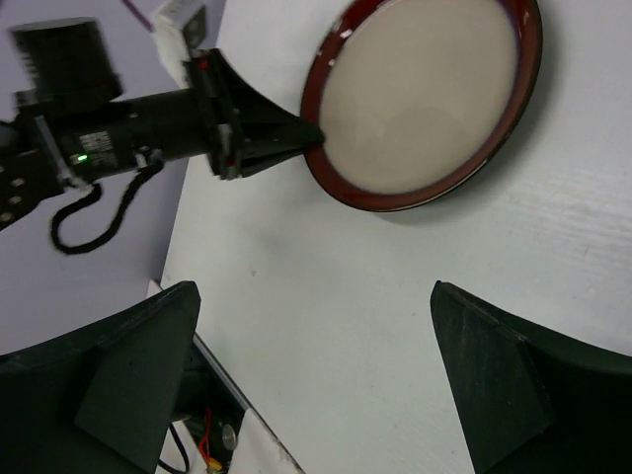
Operator: how far do I still have to push forward to be even with the red-rimmed plate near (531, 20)
Robot: 0.166 m.
Operator: Left or right of the gripper: the red-rimmed plate?
Robot: Right.
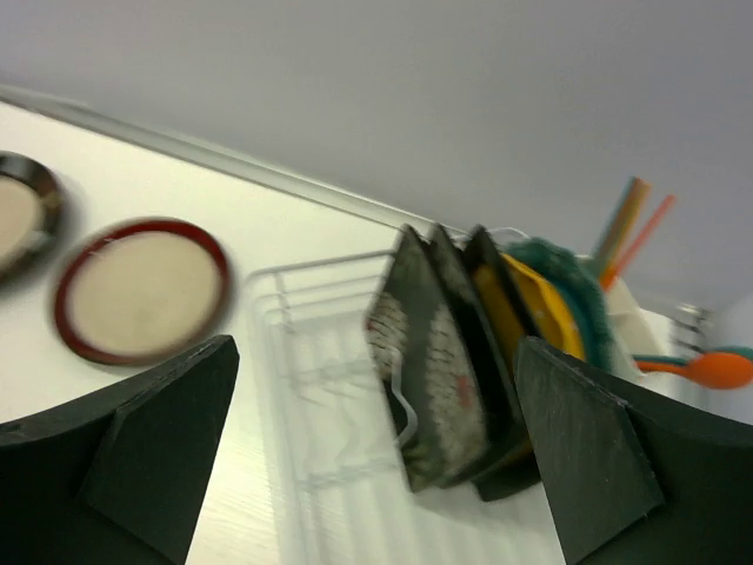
Operator: how far do I still have to push forward to be even with the dish rack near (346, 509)
Robot: 0.045 m.
Operator: Left or right of the gripper: the black floral plate near (414, 338)?
Robot: Right.
